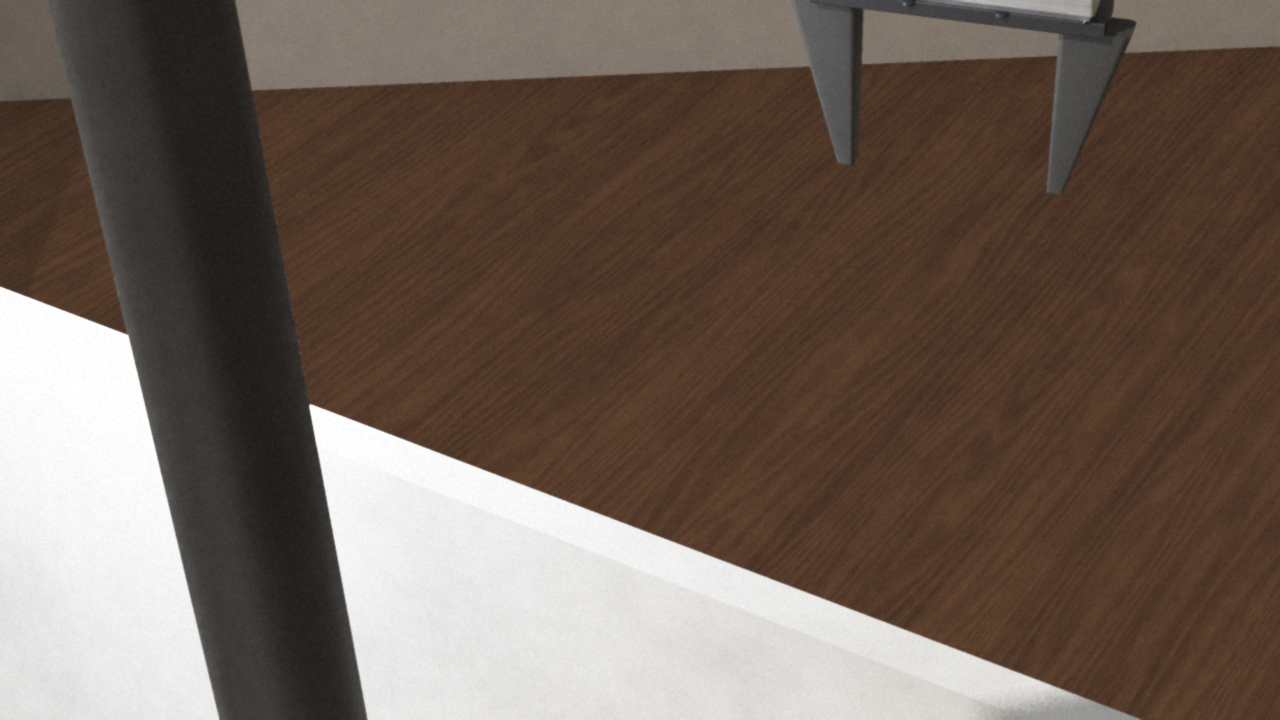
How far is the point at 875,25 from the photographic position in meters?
3.861

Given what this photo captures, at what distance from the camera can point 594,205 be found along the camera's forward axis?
3516 millimetres

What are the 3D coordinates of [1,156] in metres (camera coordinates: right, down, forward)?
(-0.852, -0.272, 3.571)

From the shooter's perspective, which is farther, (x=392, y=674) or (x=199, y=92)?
(x=392, y=674)

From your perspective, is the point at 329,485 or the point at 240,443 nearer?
the point at 240,443

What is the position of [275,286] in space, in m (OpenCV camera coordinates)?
(-0.087, -0.018, 0.639)

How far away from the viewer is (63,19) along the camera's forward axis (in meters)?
0.581

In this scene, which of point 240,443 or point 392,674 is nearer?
point 240,443

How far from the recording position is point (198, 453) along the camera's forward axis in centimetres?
65.7

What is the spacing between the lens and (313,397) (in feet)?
10.218

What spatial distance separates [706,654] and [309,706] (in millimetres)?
231

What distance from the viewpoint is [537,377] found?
3167 mm

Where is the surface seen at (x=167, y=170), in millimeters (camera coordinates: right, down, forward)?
(-106, -43, 600)

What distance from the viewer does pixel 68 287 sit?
3.299m

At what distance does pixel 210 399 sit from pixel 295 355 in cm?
2.5

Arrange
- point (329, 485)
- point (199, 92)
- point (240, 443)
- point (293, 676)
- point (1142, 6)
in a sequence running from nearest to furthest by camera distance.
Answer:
point (199, 92)
point (240, 443)
point (293, 676)
point (329, 485)
point (1142, 6)

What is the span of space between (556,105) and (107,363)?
2758 millimetres

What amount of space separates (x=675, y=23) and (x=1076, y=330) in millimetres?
832

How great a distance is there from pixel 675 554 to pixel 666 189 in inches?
104.24

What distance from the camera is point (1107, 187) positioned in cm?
360.7

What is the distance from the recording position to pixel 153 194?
605 millimetres

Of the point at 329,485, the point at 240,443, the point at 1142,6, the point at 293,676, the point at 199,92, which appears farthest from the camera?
the point at 1142,6

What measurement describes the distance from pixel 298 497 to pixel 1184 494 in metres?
2.441
